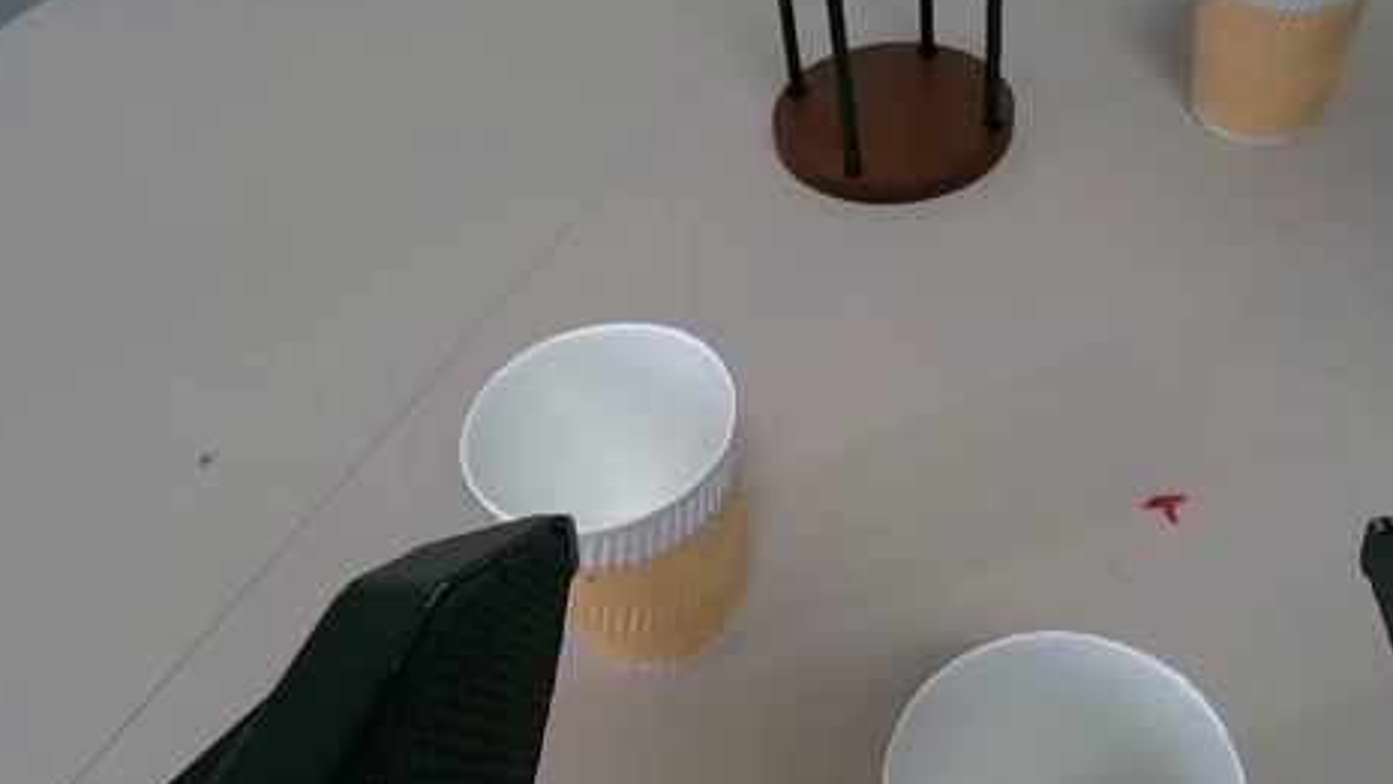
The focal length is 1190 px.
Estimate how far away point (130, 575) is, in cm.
39.6
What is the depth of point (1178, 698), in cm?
24.1
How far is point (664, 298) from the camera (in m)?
0.451
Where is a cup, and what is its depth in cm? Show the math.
Location: (607, 425)
Edge pixels: (589, 330), (618, 656)
Size in pixels = sqrt((618 - 589)^2 + (656 - 330)^2) = 327 px
Actual size: about 9.4 cm
Distance from the camera = focal length * actual size / size in pixels = 1190 * 9.4 / 327 = 34.2 cm
